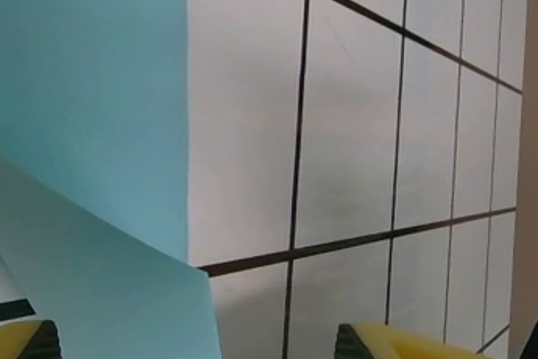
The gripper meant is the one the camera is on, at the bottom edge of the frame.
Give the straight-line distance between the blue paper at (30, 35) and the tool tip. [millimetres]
76
